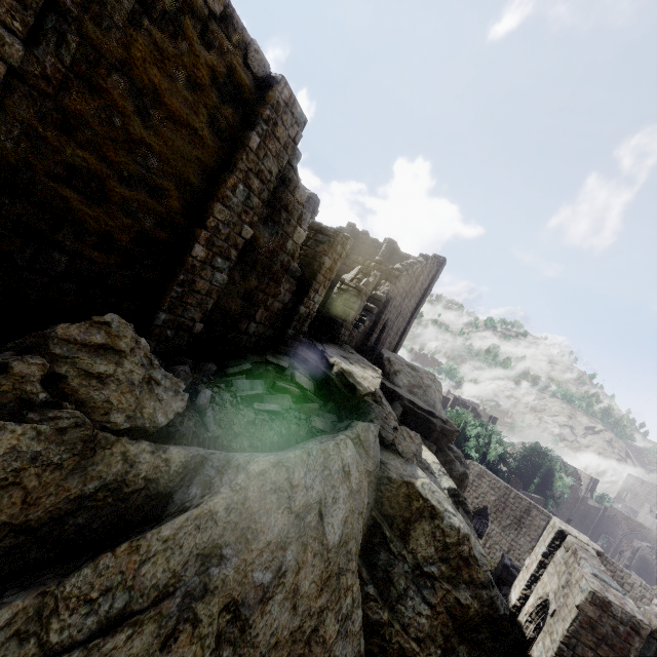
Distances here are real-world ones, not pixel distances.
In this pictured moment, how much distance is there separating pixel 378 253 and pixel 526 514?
26728 millimetres

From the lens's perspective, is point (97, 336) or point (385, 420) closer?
point (97, 336)

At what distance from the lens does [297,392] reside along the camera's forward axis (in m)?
10.0

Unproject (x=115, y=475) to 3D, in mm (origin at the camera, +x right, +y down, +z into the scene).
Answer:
(-2890, 1999, 4457)

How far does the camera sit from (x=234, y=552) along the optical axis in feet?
16.7

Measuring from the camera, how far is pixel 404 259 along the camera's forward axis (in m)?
31.3

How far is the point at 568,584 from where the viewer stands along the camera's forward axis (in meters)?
9.69

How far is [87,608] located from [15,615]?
62 cm

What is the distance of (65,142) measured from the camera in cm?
478

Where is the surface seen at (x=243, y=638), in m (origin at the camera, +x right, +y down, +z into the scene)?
(-1.25, 4.57, 4.85)

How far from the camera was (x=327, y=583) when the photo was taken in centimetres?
691

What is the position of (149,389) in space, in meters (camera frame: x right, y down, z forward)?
(-2.73, 0.93, 5.01)

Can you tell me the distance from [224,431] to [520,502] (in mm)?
31815

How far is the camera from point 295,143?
8.05 metres

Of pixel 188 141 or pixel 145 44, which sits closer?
pixel 145 44

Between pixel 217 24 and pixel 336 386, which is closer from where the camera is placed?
pixel 217 24

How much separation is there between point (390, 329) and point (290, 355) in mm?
14642

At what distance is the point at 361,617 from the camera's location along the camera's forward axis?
7613mm

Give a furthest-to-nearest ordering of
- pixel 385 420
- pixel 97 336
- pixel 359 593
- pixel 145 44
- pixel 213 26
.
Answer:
pixel 385 420, pixel 359 593, pixel 213 26, pixel 145 44, pixel 97 336

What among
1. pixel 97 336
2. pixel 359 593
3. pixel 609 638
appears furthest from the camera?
pixel 609 638

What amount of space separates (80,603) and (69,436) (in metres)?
1.77

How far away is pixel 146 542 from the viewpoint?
4086 mm

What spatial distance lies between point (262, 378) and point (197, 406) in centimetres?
302
